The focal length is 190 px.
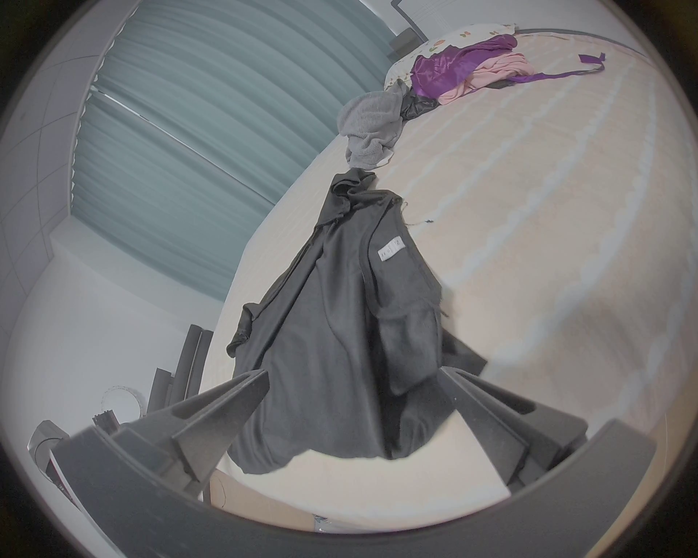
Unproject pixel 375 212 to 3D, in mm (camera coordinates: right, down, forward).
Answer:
(40, -99, 269)

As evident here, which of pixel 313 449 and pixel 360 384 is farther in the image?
pixel 313 449

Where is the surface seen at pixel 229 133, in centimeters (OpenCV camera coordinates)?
(-90.2, -110.8, 104.6)

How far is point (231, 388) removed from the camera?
0.216 feet

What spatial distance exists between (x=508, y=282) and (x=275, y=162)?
5.442 ft

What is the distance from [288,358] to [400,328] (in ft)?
0.63

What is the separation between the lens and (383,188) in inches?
11.44

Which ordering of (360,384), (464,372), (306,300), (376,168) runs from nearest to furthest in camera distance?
(464,372), (360,384), (306,300), (376,168)

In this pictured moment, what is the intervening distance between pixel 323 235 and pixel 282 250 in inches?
9.22

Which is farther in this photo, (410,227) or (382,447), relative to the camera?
(410,227)

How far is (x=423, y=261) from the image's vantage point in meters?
0.17

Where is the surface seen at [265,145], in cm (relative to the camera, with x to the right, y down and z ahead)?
(-63.5, -103.1, 118.3)

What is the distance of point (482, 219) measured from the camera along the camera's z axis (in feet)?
0.48

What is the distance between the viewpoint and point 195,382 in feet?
4.92

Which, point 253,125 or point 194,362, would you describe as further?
point 194,362

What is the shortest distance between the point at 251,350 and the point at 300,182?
92.0 centimetres

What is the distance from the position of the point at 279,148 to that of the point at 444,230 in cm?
155.7

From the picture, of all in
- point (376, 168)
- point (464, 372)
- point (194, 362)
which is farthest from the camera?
point (194, 362)

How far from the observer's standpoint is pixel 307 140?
1.22 meters

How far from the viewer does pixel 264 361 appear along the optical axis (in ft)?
1.01

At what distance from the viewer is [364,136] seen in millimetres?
316

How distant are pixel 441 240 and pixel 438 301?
2.87 inches

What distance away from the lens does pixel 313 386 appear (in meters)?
0.20
